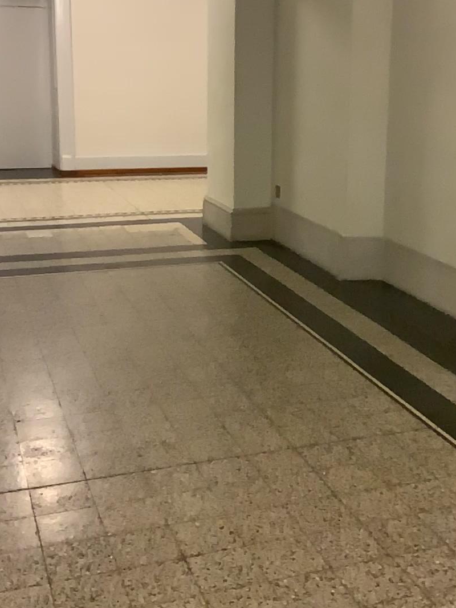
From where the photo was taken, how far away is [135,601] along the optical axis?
265cm

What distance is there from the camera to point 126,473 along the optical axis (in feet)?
11.1

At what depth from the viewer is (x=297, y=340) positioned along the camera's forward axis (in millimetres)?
4868

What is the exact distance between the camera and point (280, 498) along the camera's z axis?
3215mm

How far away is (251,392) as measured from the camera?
418 cm

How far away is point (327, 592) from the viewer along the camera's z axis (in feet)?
8.79

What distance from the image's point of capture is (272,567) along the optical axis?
281cm

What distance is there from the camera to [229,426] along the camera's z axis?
12.5 feet
